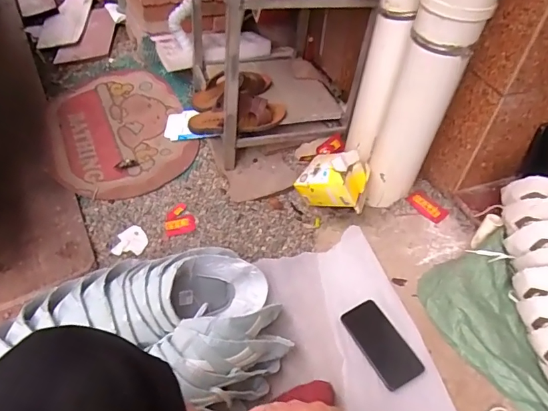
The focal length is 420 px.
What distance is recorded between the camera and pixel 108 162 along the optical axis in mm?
1122

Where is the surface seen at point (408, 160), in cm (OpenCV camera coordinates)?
(28.5, -9.5, 90.2)

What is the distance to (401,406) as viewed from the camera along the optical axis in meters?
0.696

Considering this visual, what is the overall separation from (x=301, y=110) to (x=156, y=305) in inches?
26.24

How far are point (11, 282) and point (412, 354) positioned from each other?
78.8 cm

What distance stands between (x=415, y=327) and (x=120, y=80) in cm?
111.9

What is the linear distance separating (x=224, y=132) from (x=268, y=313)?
0.472 meters

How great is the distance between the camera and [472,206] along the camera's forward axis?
2.939 feet

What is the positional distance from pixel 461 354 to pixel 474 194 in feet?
1.179

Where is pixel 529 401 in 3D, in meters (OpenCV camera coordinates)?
(0.400, 0.307, 0.662)

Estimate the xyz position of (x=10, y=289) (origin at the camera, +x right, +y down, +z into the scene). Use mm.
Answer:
(-529, 169, 854)

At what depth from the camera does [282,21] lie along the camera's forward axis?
1378 mm

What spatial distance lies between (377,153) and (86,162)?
73.8 cm

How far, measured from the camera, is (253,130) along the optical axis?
3.420 feet

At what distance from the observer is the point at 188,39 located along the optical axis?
1238mm

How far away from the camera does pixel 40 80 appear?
134.3 centimetres

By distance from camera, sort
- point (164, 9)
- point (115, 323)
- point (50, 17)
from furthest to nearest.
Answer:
point (50, 17)
point (164, 9)
point (115, 323)

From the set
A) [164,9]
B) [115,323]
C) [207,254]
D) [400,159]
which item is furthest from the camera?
[164,9]

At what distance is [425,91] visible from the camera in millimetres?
782

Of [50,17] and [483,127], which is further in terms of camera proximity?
[50,17]

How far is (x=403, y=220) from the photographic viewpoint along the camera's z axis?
3.105ft

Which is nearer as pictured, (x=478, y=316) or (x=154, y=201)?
(x=478, y=316)

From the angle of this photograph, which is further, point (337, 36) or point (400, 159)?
point (337, 36)
